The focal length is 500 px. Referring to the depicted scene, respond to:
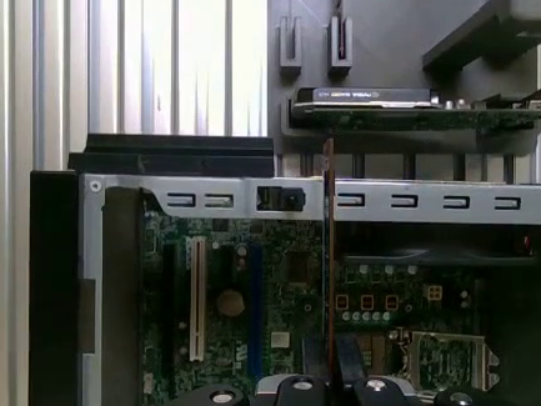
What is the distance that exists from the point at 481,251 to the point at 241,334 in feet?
0.641

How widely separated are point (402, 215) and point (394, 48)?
8.05 inches

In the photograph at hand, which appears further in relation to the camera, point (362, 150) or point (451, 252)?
point (362, 150)

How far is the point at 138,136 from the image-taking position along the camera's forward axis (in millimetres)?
235

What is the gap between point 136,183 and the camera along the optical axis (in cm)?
20.2

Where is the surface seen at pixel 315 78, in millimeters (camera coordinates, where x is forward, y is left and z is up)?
(363, -33, 92)

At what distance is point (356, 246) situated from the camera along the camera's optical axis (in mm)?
225

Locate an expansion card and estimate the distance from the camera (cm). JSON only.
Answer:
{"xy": [416, 105], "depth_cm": 29.2}

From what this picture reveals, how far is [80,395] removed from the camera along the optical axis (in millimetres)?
207

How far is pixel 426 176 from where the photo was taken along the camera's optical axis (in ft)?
1.222

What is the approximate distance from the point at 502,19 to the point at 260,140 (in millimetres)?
136

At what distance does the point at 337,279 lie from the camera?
0.360 m

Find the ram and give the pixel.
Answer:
(327,252)

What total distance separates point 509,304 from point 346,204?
0.193 meters

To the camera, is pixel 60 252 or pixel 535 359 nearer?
pixel 60 252

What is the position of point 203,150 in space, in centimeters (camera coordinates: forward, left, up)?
(23.4, 3.1, 2.5)

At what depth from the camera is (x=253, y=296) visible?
0.355 m

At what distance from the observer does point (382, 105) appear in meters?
0.292

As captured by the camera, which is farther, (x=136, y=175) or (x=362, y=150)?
(x=362, y=150)
